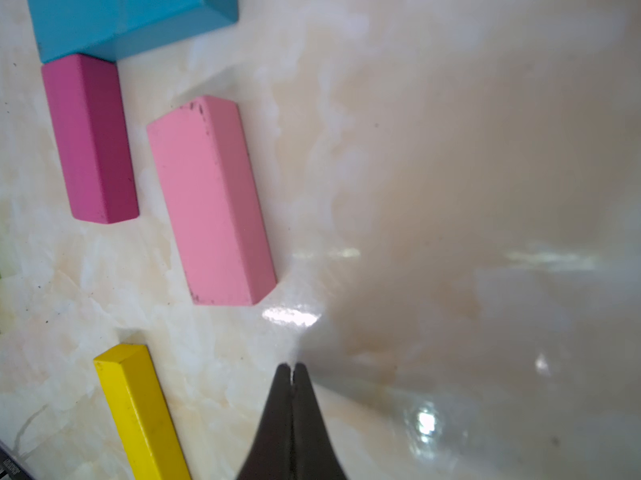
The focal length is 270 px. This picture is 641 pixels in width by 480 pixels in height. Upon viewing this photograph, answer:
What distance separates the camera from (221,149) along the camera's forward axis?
0.075m

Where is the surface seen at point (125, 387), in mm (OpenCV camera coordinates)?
(-97, 69, 127)

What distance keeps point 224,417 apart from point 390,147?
13.1cm

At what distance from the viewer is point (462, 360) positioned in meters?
0.079

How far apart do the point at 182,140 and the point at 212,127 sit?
1.1 centimetres

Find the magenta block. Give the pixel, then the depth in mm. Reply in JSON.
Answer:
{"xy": [91, 137], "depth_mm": 94}

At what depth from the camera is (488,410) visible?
0.080 metres

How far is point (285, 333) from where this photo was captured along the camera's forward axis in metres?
0.100

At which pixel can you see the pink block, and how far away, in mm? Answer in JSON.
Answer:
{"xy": [211, 199], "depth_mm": 78}

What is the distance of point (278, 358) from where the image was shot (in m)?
0.105

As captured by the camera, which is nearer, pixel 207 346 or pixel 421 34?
pixel 421 34

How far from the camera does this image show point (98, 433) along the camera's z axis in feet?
0.637

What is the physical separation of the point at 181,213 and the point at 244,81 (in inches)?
1.73

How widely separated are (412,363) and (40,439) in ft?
1.330

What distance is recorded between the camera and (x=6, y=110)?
14.3 cm

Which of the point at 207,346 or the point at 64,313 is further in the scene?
the point at 64,313

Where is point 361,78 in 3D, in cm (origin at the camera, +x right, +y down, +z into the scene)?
(1.0, -3.9, 7.0)

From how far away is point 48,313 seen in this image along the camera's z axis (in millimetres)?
182

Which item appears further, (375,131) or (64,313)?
(64,313)
